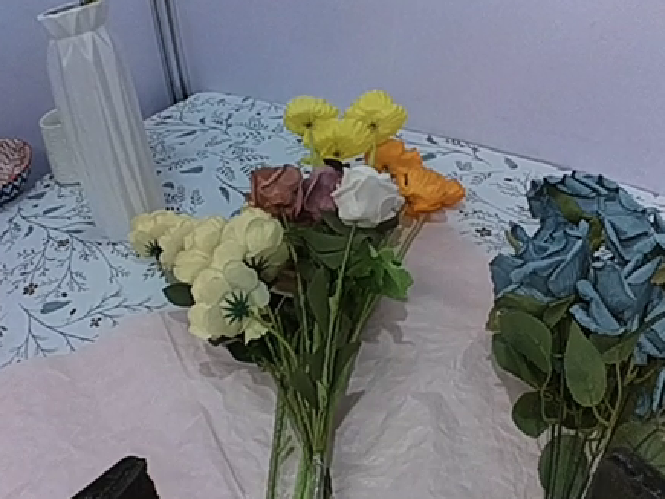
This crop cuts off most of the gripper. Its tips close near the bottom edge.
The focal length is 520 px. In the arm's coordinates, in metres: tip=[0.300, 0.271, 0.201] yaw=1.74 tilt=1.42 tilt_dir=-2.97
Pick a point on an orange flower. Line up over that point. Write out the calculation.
Orange flower: at (428, 190)
Going straight down, the gripper lands: below the picture
Error right in the picture: about 0.048 m
Error up in the picture: about 0.372 m
Picture right, in the arm's axes = (cos(yaw), sin(yaw)) = (cos(1.74), sin(1.74)) = (-0.168, 0.986)
Picture up, in the arm's axes = (-sin(yaw), cos(yaw)) = (-0.986, -0.168)
Move = error right * picture right + error up * picture up = 0.048 * (-0.168, 0.986) + 0.372 * (-0.986, -0.168) = (-0.375, -0.015) m
Target = tip + move = (0.300, 0.271) + (-0.375, -0.015) = (-0.075, 0.256) m
Distance to move = sqrt((-0.375)^2 + (-0.015)^2) = 0.375 m
Lined up to begin with (within 0.02 m)? 0.375 >= 0.02, so no
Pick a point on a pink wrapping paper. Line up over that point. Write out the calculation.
Pink wrapping paper: at (437, 496)
Going straight down, the gripper lands: below the picture
Error right in the picture: about 0.025 m
Error up in the picture: about 0.087 m
Picture right, in the arm's axes = (cos(yaw), sin(yaw)) = (cos(1.74), sin(1.74)) = (-0.168, 0.986)
Picture up, in the arm's axes = (-sin(yaw), cos(yaw)) = (-0.986, -0.168)
Move = error right * picture right + error up * picture up = 0.025 * (-0.168, 0.986) + 0.087 * (-0.986, -0.168) = (-0.090, 0.010) m
Target = tip + move = (0.300, 0.271) + (-0.090, 0.010) = (0.210, 0.281) m
Distance to move = sqrt((-0.090)^2 + 0.010^2) = 0.091 m
Lined up to begin with (within 0.02 m)? 0.091 >= 0.02, so no
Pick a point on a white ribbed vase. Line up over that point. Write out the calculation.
White ribbed vase: at (95, 95)
Going straight down, the gripper lands: below the picture
Error right in the picture: about -0.241 m
Error up in the picture: about 0.357 m
Picture right, in the arm's axes = (cos(yaw), sin(yaw)) = (cos(1.74), sin(1.74)) = (-0.168, 0.986)
Picture up, in the arm's axes = (-sin(yaw), cos(yaw)) = (-0.986, -0.168)
Move = error right * picture right + error up * picture up = -0.241 * (-0.168, 0.986) + 0.357 * (-0.986, -0.168) = (-0.312, -0.298) m
Target = tip + move = (0.300, 0.271) + (-0.312, -0.298) = (-0.012, -0.027) m
Distance to move = sqrt((-0.312)^2 + (-0.298)^2) = 0.431 m
Lined up to begin with (within 0.02 m)? 0.431 >= 0.02, so no
